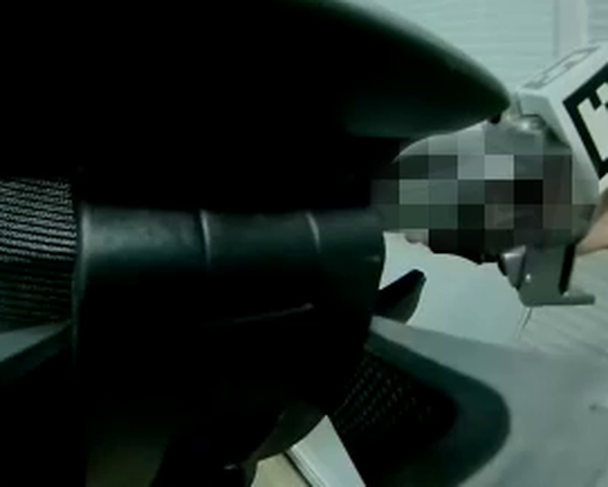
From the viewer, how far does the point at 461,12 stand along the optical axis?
1.917 ft

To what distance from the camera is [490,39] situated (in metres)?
0.565

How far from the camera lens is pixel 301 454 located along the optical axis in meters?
1.221

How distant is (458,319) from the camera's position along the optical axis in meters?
0.735

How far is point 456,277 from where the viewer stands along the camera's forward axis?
727mm

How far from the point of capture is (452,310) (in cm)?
74.4
